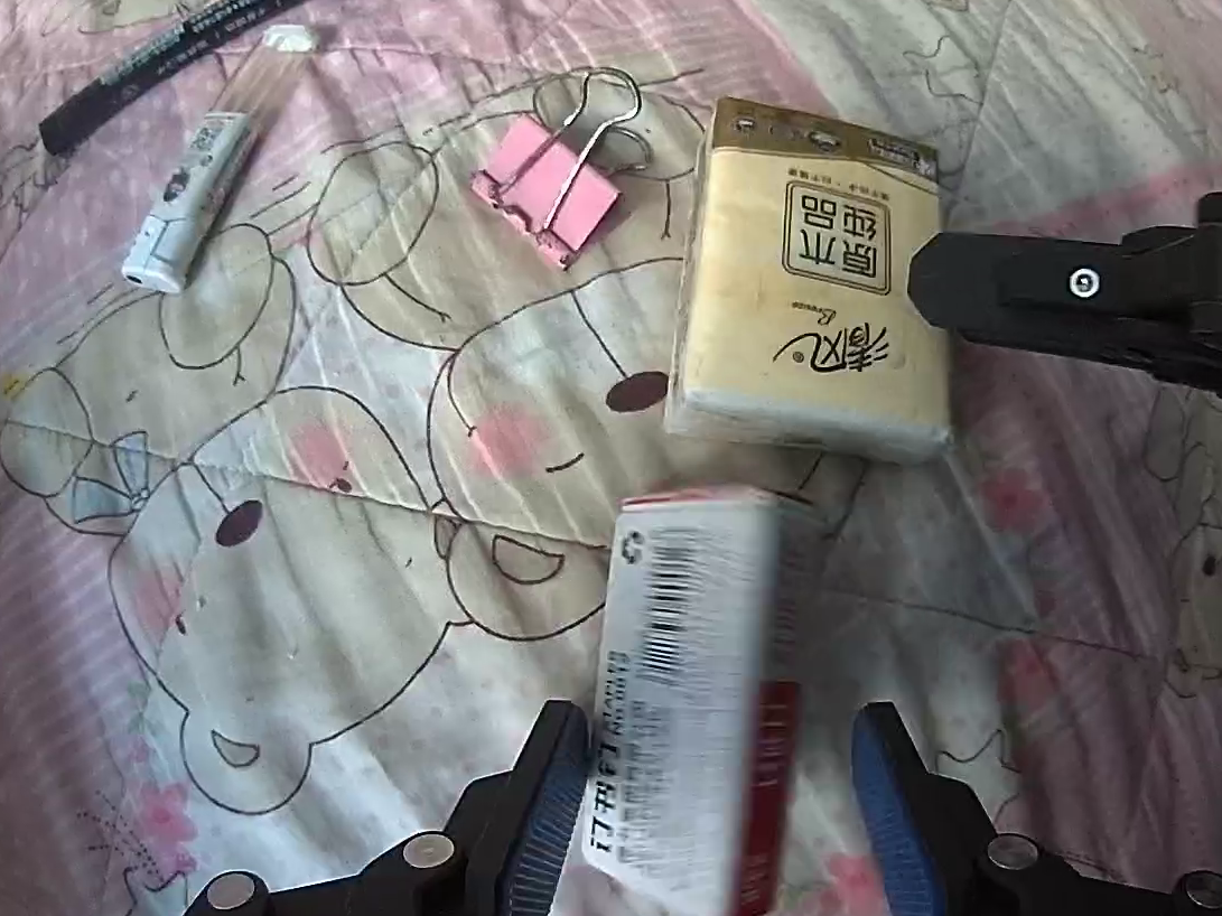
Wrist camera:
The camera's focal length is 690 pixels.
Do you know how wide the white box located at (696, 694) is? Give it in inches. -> It measures about 1.4 inches.
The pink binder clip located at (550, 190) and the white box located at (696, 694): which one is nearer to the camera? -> The white box, by the look of it.
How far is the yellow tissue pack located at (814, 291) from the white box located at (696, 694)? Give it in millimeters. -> roughly 75 millimeters
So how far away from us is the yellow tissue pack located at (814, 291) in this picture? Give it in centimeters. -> Somewhere near 12.2 centimeters.
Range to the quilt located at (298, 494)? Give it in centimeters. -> Maybe 11.9 centimeters.
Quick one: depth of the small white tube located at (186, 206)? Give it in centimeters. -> Looks like 11.0 centimeters.
